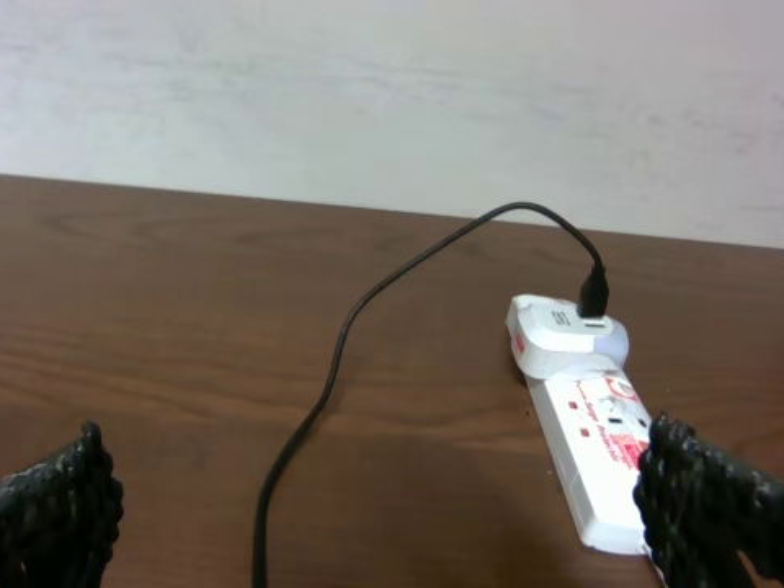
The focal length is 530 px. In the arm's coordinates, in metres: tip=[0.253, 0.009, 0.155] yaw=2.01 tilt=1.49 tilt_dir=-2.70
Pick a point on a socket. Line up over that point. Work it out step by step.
Socket: pixel (601, 466)
Where the gripper would land: below the picture
Error right in the picture ≈ 0.133 m
Error up in the picture ≈ 0.137 m
Picture right, in the arm's axes = (cos(yaw), sin(yaw)) = (cos(2.01), sin(2.01)) = (-0.425, 0.905)
Picture up, in the arm's axes = (-sin(yaw), cos(yaw)) = (-0.905, -0.425)
Move = error right × picture right + error up × picture up = 0.133 × (-0.425, 0.905) + 0.137 × (-0.905, -0.425) = (-0.181, 0.062) m
Goal = tip + move = (0.253, 0.009) + (-0.181, 0.062) = (0.072, 0.071) m
Distance to move = √((-0.181)² + 0.062²) = 0.191 m
Lined up already (within 0.02 m)? 0.191 ≥ 0.02, so no
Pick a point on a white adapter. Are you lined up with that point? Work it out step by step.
White adapter: pixel (564, 334)
Where the gripper would land: below the picture
Error right in the picture ≈ 0.128 m
Error up in the picture ≈ 0.216 m
Picture right, in the arm's axes = (cos(yaw), sin(yaw)) = (cos(2.01), sin(2.01)) = (-0.425, 0.905)
Picture up, in the arm's axes = (-sin(yaw), cos(yaw)) = (-0.905, -0.425)
Move = error right × picture right + error up × picture up = 0.128 × (-0.425, 0.905) + 0.216 × (-0.905, -0.425) = (-0.250, 0.024) m
Goal = tip + move = (0.253, 0.009) + (-0.250, 0.024) = (0.003, 0.033) m
Distance to move = √((-0.250)² + 0.024²) = 0.251 m
Lined up (within 0.02 m)? 0.251 ≥ 0.02, so no
